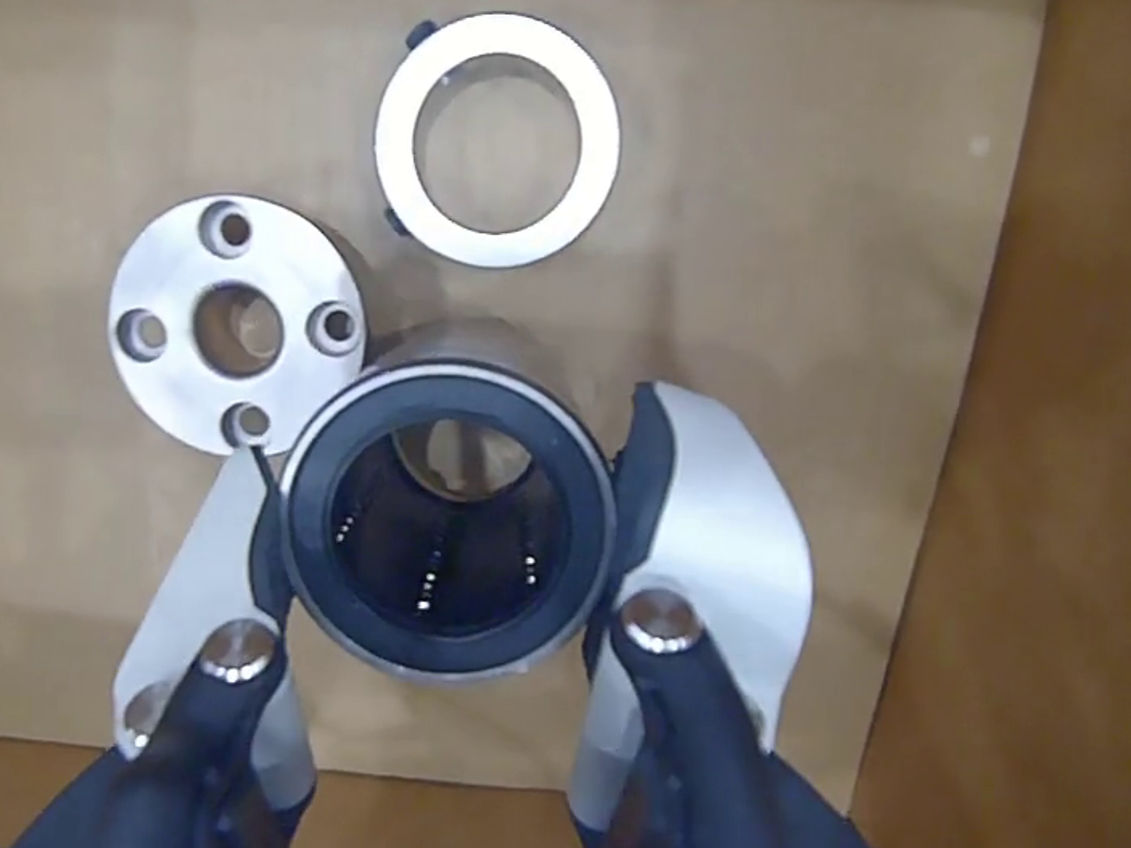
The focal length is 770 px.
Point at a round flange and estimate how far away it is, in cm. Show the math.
Position in the image: (230, 309)
Opposite edges: (147, 412), (318, 228)
Size in pixels = sqrt((318 - 147)^2 + (412 - 228)^2) = 251 px
True size ≈ 5.8 cm
Distance from the camera = focal length * true size / size in pixels = 770 * 5.8 / 251 = 17.8 cm
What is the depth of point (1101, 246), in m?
0.133
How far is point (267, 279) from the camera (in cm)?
16.5
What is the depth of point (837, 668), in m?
0.197
